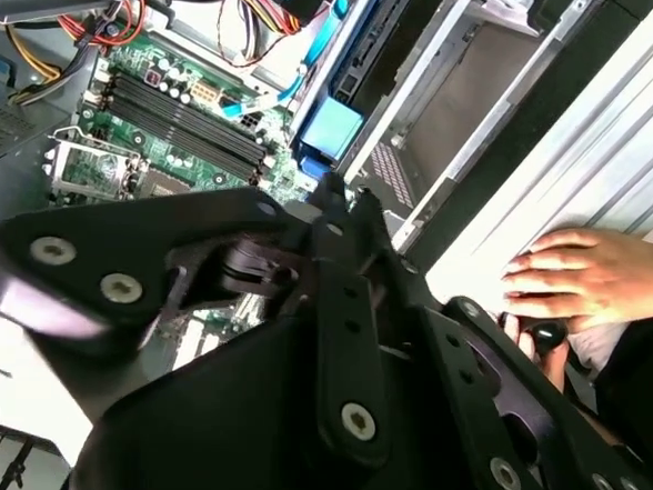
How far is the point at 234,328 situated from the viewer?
0.482 meters

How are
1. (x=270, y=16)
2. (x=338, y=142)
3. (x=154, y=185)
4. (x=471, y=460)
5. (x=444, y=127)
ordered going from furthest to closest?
(x=154, y=185) → (x=444, y=127) → (x=270, y=16) → (x=338, y=142) → (x=471, y=460)

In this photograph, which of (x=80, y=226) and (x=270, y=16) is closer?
(x=80, y=226)

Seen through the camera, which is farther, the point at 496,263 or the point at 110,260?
the point at 496,263

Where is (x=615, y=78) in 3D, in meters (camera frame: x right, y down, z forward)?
(0.239, -0.138, 0.362)

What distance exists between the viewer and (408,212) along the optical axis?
257 millimetres

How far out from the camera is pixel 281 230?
0.367ft

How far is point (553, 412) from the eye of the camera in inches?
3.79

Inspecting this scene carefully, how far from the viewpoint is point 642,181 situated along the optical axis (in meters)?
0.411

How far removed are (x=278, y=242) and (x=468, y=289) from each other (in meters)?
0.405

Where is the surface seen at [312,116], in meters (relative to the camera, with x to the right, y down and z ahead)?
(-0.007, -0.066, 0.222)

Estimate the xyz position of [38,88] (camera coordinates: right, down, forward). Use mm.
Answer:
(-220, -119, 324)

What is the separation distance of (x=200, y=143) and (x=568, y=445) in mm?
338

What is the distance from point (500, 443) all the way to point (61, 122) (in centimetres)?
39.5

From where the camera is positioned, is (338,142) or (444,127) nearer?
(338,142)

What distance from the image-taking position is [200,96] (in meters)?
0.338

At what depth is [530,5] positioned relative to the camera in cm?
19.1

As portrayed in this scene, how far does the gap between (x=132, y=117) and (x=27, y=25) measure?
3.95 inches

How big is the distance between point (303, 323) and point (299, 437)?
0.026m

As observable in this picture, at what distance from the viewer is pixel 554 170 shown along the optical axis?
40.6 centimetres

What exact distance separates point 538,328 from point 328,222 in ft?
1.271

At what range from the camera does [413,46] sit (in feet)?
0.673

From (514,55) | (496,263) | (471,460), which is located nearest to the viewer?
(471,460)
